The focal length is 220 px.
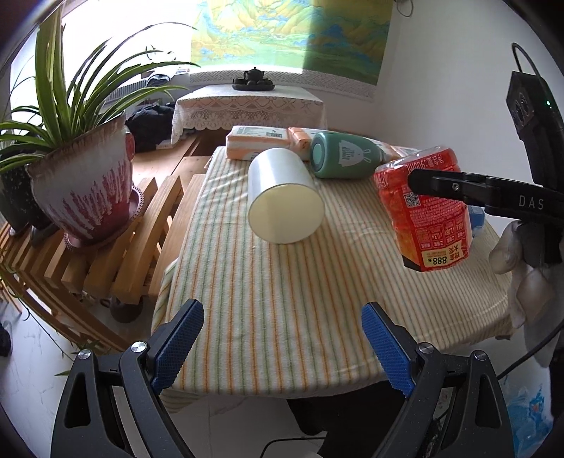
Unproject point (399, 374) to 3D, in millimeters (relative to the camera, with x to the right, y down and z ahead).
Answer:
(45, 52, 64)

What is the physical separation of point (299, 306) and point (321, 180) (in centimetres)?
22.3

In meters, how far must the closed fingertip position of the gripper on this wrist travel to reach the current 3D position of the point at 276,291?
0.062

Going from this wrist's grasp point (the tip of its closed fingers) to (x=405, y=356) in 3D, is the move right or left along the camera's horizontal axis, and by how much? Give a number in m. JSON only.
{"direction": "right", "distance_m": 0.047}

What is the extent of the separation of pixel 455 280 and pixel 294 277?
225 mm

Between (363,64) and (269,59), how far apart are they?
73.6 centimetres

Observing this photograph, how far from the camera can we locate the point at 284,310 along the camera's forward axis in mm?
179

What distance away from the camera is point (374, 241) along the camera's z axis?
25.4cm

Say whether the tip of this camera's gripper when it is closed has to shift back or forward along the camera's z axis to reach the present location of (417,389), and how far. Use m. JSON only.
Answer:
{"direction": "back", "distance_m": 0.083}

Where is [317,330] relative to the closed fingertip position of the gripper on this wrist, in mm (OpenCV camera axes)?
(29, 40, 38)

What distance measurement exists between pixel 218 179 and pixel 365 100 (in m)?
1.750

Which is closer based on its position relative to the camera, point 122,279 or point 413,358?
point 413,358

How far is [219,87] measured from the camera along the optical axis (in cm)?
104.5

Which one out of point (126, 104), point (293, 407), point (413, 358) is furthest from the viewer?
point (293, 407)

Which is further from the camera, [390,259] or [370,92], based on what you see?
[370,92]

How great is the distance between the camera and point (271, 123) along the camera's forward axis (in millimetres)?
934

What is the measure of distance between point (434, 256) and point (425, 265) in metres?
0.011

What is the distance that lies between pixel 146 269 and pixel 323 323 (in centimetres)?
21.2

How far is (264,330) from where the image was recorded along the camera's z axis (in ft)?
0.537

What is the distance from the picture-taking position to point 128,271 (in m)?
0.206

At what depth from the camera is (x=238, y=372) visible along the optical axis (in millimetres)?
137

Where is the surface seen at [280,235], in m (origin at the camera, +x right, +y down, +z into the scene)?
(-0.003, -0.005, 0.222)

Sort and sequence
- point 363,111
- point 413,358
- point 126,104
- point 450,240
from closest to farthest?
point 413,358
point 450,240
point 126,104
point 363,111

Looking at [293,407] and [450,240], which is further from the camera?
[293,407]

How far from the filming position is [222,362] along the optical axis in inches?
5.53

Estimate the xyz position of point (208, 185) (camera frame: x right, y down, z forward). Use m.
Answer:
(-0.108, -0.079, 0.293)

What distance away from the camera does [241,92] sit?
89.1 cm
